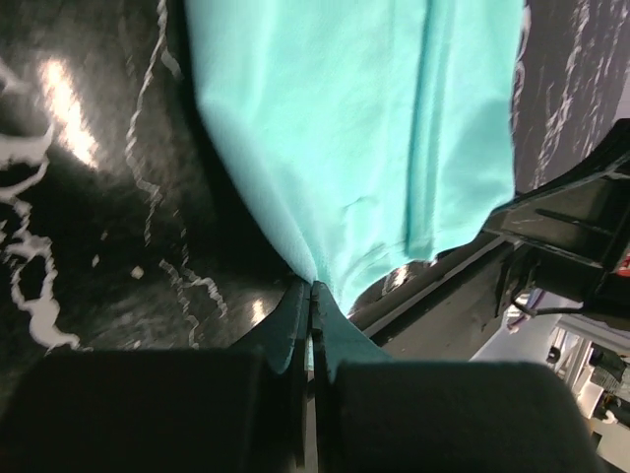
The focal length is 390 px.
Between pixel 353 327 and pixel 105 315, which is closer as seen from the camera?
pixel 353 327

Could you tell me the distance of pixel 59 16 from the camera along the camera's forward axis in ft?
0.331

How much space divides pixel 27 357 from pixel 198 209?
0.239ft

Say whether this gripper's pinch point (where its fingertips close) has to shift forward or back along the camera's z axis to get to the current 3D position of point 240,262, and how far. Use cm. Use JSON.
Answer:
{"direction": "forward", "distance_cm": 2.0}

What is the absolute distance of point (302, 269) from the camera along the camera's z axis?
0.172 metres

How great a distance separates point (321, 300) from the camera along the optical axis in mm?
119

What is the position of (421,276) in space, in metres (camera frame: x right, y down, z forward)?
(0.081, 0.028, 0.296)

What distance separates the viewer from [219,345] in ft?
0.576

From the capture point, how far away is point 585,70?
41.1 cm

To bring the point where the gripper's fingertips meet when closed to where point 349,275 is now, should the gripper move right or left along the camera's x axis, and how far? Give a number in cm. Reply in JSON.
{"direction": "right", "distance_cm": 2.0}

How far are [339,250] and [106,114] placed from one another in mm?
119

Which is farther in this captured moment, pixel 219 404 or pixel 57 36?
pixel 57 36

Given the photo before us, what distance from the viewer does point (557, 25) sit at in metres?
0.323

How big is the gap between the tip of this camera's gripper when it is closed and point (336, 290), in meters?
0.051

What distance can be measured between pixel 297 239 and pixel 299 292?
0.145 feet

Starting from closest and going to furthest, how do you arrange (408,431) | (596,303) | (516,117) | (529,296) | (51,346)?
(408,431) < (51,346) < (516,117) < (596,303) < (529,296)

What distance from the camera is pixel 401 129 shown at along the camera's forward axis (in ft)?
0.678

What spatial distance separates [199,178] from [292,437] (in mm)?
104

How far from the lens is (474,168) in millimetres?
242

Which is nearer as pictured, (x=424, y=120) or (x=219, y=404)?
(x=219, y=404)

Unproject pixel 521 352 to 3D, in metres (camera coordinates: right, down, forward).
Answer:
(0.330, 0.181, 0.614)

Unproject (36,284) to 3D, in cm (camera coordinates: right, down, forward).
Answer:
(-8.6, 1.4, 11.7)

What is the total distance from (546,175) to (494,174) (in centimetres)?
23.8

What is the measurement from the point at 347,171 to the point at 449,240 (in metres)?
0.096

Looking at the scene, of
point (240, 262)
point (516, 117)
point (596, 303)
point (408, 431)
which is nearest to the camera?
point (408, 431)

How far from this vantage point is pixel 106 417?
31 millimetres

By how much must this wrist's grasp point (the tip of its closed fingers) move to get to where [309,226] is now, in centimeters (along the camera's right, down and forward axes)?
(-0.1, -2.6, 2.7)
